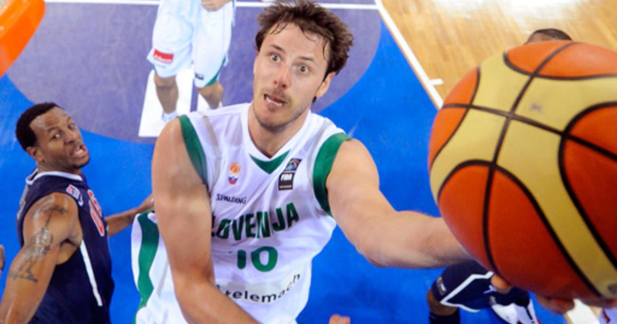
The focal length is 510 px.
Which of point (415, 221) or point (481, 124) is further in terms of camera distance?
point (415, 221)

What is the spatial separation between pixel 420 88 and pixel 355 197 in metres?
3.70

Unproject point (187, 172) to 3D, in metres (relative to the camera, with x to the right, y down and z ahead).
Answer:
(-0.50, 0.04, 2.10)

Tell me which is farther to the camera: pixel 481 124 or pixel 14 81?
pixel 14 81

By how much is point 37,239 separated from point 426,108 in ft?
12.4

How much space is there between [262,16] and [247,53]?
338 cm

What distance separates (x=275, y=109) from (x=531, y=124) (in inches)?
47.8

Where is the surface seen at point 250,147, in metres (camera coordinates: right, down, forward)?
(-0.25, -0.06, 2.22)

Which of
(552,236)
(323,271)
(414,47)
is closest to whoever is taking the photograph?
(552,236)

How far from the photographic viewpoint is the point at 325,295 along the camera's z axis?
12.0 feet

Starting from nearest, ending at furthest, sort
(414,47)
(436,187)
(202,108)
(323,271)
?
(436,187)
(323,271)
(202,108)
(414,47)

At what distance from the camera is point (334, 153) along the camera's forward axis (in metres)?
2.20

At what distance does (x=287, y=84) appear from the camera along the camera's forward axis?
2.12 meters

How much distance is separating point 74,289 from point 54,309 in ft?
0.48

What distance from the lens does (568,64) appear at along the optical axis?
1157mm

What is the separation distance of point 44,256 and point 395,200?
272cm

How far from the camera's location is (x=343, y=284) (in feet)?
12.2

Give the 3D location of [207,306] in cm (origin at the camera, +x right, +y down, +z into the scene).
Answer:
(-41, 59, 208)

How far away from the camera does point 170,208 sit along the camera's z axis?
6.82 feet

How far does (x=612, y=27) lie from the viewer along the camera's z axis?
632 cm

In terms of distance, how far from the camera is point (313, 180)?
7.14 feet

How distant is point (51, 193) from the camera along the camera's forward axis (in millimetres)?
2740

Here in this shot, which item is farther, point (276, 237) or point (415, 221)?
point (276, 237)
